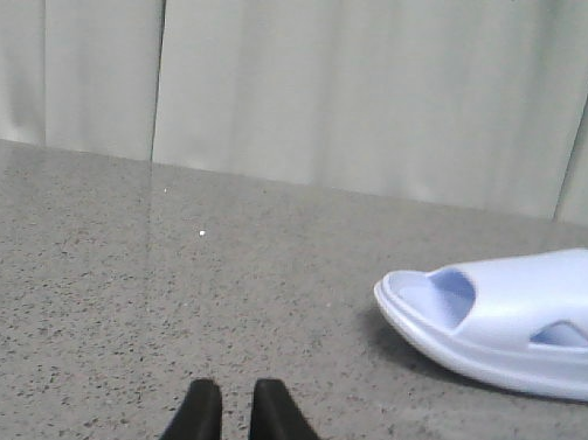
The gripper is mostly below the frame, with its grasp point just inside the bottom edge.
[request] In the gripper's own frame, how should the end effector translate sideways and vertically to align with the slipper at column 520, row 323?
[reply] Move the gripper 14.7 centimeters right and 6.4 centimeters down.
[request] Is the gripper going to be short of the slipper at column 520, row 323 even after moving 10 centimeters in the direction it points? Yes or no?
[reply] Yes.
